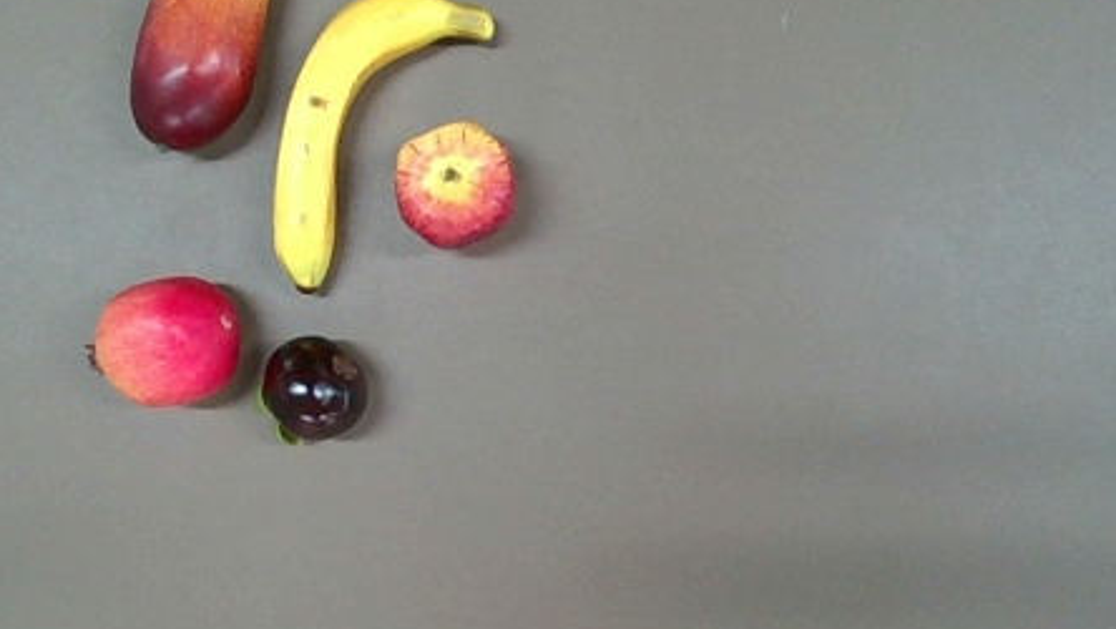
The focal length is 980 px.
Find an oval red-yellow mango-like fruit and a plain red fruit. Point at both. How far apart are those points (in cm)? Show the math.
Oval red-yellow mango-like fruit: at (197, 54), depth ~ 52.8 cm
Plain red fruit: at (169, 340), depth ~ 53.6 cm
Difference in the image plane ~ 15.7 cm
Depth difference = 53.6 - 52.8 = 0.8 cm
Distance = sqrt(difference in the image plane**2 + depth difference**2) = sqrt(15.7**2 + 0.8**2) = 15.7 cm
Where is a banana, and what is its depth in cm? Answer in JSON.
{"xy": [398, 21], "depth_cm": 54.6}
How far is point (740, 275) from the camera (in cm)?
58.7
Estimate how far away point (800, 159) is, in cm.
58.0
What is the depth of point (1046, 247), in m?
0.584
